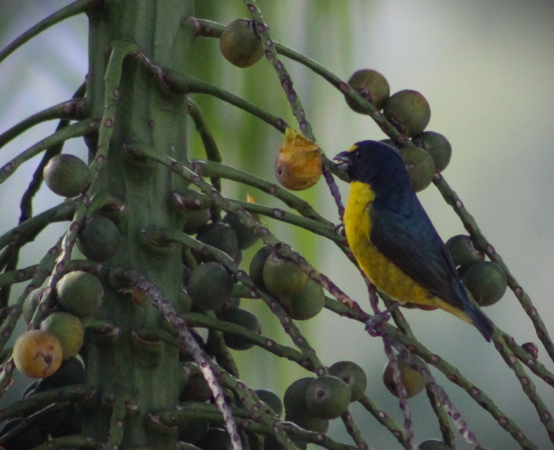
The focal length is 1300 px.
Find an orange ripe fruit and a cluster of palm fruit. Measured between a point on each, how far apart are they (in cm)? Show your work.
Orange ripe fruit: at (298, 162), depth ≈ 48.1 cm
Cluster of palm fruit: at (407, 124), depth ≈ 50.4 cm
Gap across the image ≈ 4.6 cm
Depth gap = 50.4 - 48.1 = 2.3 cm
Total distance = sqrt(gap across the image^2 + depth gap^2) = sqrt(4.6^2 + 2.3^2) = 5.1 cm
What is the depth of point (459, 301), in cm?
65.2
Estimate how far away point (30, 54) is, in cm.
59.5
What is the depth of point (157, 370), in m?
0.460
